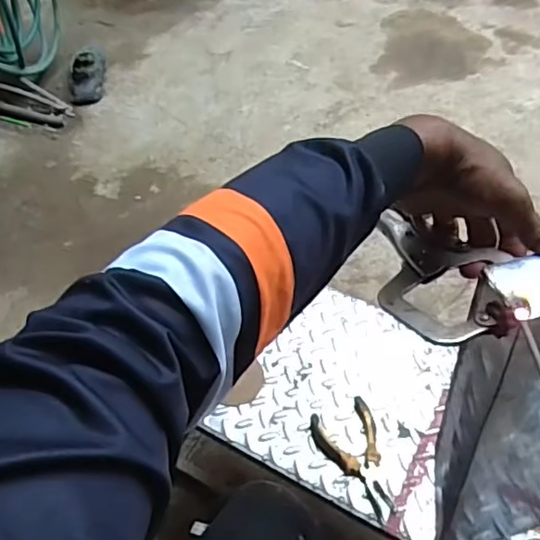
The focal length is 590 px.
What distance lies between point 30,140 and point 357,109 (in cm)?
96.4

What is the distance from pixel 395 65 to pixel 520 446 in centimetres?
140.9

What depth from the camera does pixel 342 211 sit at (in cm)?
32.5

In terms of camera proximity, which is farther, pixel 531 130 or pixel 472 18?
pixel 472 18

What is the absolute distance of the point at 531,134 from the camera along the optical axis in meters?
1.65

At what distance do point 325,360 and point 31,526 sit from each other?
0.71 metres

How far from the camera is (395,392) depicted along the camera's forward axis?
2.723ft

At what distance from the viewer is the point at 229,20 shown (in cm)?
212.4

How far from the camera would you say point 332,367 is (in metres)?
0.86

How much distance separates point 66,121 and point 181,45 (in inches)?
20.93

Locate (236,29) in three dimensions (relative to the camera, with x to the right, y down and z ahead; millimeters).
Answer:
(-118, -851, 2069)

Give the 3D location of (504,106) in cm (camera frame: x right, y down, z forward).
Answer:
(67.8, -47.2, 170.7)

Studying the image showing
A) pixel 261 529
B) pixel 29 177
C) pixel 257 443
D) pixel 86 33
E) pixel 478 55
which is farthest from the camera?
pixel 86 33

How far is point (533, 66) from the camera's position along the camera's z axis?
180.7cm

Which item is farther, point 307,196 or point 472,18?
point 472,18

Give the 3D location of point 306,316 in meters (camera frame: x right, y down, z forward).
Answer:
(0.056, 0.071, 0.911)

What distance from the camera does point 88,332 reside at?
218 millimetres

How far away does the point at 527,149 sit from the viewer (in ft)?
5.35

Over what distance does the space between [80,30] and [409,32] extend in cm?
119.8

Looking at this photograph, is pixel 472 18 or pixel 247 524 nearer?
pixel 247 524

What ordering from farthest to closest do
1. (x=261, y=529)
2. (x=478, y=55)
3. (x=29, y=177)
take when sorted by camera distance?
(x=478, y=55) → (x=29, y=177) → (x=261, y=529)

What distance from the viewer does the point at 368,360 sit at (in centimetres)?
86.0

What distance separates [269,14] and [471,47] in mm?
719
